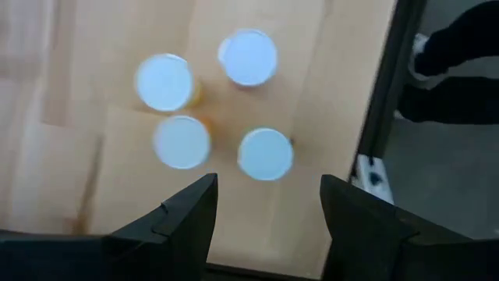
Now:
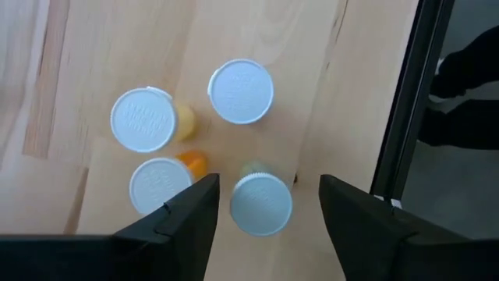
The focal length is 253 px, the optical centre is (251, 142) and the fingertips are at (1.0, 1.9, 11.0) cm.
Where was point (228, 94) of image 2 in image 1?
[238, 59]
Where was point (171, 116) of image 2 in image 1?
[187, 79]
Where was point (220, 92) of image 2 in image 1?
[232, 57]
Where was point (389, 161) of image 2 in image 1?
[372, 125]
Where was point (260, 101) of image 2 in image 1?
[265, 65]
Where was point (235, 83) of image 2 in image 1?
[245, 49]
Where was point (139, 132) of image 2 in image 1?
[162, 93]
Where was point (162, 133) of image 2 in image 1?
[181, 94]
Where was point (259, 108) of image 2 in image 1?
[264, 73]
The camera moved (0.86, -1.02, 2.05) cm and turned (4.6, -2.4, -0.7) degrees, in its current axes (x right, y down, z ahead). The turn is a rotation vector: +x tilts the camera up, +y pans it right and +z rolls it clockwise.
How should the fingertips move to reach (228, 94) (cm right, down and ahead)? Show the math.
In image 1: (238, 59)
Lens distortion: small
With the camera's turn undone = (238, 59) rotated by (-4.6, 2.4, 0.7) degrees = (250, 81)
Disparity in x = 250 − 228 = 22 px
Pixels from centre = 250 − 251 = -1 px
Depth = (focal length × move right − pixels from centre × move ahead) / disparity = (253 × 0.86 − (-1) × 2.05) / 22 = (217.58 − (-2.05)) / 22 = 219.63 / 22 = 10.0 cm
Right of the camera = (x − centre x) × depth / focal length = (228 − 251) × 10.0 / 253 = -0.9 cm
Down from the camera = (y − centre y) × depth / focal length = (94 − 142) × 10.0 / 253 = -1.9 cm
Offset = (right, down, depth) − fingertips = (-0.9, -1.9, 10.0) − (1.0, 1.9, 11.0) = (-1.9, -3.8, -1.0) cm
Between the fingers? no
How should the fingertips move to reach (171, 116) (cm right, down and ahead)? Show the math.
In image 1: (187, 79)
Lens distortion: small
With the camera's turn undone = (187, 79) rotated by (-4.6, 2.4, 0.7) degrees = (200, 100)
Disparity in x = 200 − 171 = 29 px
Pixels from centre = 200 − 251 = -51 px
Depth = (focal length × move right − pixels from centre × move ahead) / disparity = (253 × 0.86 − (-51) × 2.05) / 29 = (217.58 − (-104.55)) / 29 = 322.13 / 29 = 11.1 cm
Right of the camera = (x − centre x) × depth / focal length = (171 − 251) × 11.1 / 253 = -3.5 cm
Down from the camera = (y − centre y) × depth / focal length = (116 − 142) × 11.1 / 253 = -1.1 cm
Offset = (right, down, depth) − fingertips = (-3.5, -1.1, 11.1) − (1.0, 1.9, 11.0) = (-4.5, -3.0, 0.1) cm
Between the fingers? no
